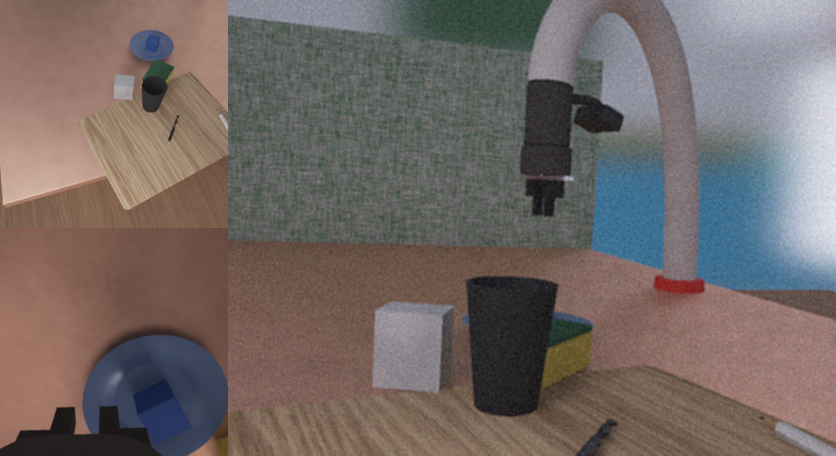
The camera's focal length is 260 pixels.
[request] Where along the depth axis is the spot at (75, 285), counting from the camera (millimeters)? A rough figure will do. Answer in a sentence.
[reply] In camera coordinates, the spot at (75, 285) has a depth of 248 millimeters.
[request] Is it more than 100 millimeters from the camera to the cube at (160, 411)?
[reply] yep
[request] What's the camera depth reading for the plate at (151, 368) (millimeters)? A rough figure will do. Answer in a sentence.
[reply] The plate at (151, 368) is at a depth of 273 millimeters.
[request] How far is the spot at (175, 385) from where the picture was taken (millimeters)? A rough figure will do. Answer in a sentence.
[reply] The spot at (175, 385) is at a depth of 280 millimeters.
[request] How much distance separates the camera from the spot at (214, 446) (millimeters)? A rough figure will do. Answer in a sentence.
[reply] Relative to the camera, the spot at (214, 446) sits at a depth of 311 millimeters.
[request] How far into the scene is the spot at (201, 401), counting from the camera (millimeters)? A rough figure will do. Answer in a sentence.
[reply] In this image, the depth of the spot at (201, 401) is roughly 282 millimeters.
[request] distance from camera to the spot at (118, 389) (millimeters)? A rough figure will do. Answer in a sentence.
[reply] Seen from the camera, the spot at (118, 389) lies at a depth of 278 millimeters.
